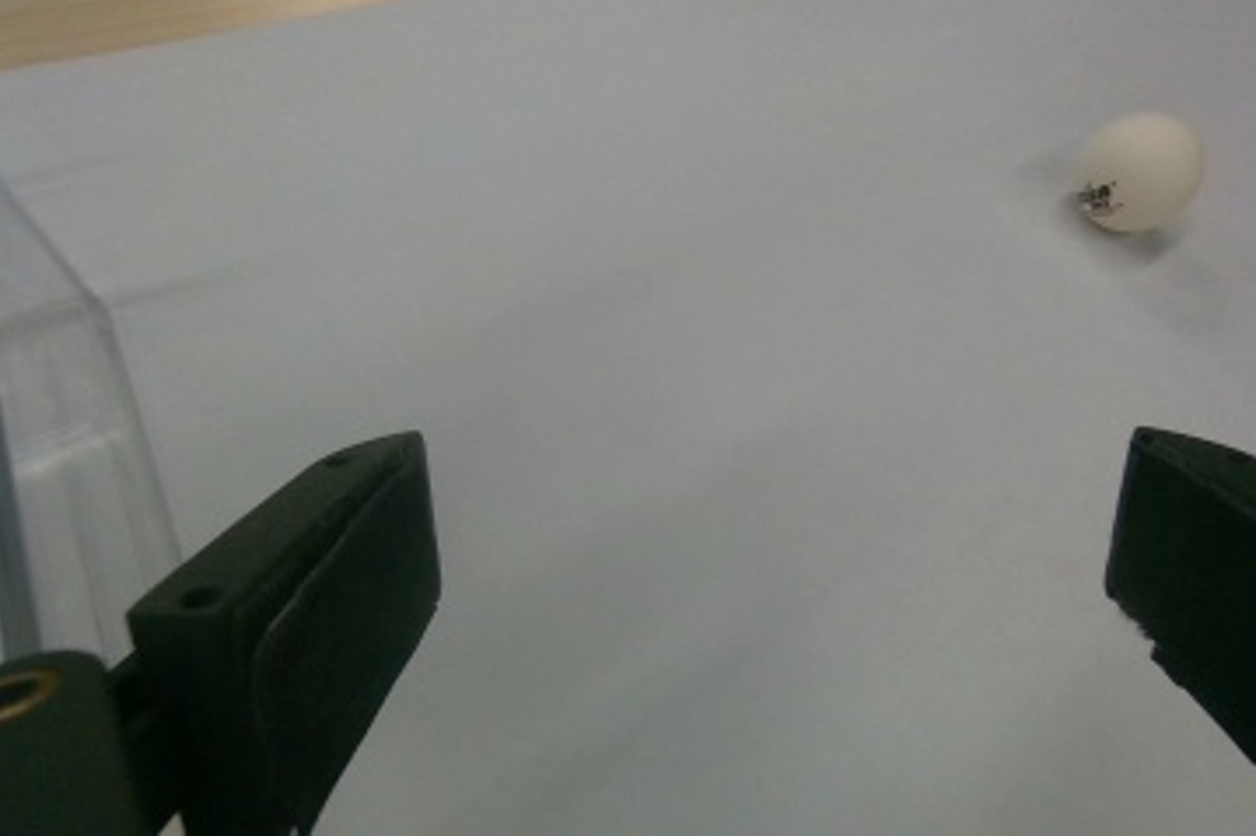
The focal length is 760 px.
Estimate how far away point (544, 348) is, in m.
0.216
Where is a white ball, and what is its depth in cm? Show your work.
Location: (1142, 155)
Opposite edges: (1140, 113), (1140, 229)
Apparent size = 229 - 113 = 116 px
Actual size: about 3.8 cm
Distance = focal length * actual size / apparent size = 760 * 3.8 / 116 = 24.9 cm
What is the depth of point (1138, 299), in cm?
25.7
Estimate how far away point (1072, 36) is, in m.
0.354
